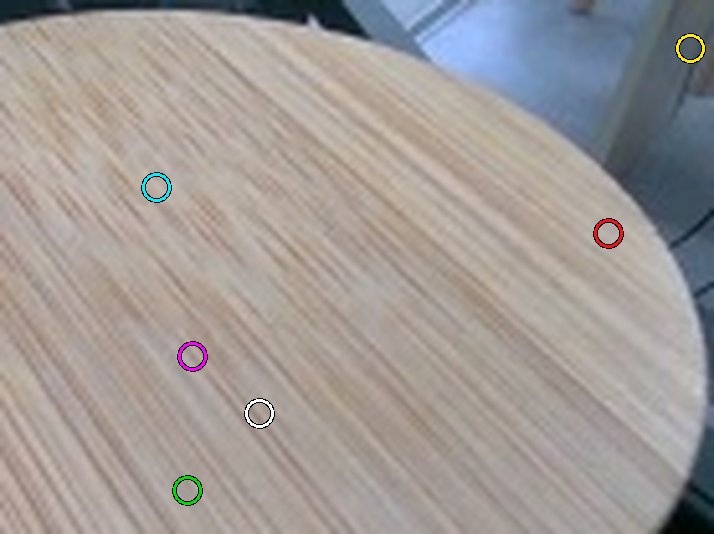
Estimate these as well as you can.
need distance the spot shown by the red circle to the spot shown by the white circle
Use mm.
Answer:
31 millimetres
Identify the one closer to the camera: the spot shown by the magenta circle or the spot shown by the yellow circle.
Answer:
The spot shown by the magenta circle
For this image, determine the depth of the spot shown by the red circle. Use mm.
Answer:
85 millimetres
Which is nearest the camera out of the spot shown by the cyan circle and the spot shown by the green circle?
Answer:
The spot shown by the green circle
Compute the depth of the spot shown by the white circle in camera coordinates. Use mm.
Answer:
67 millimetres
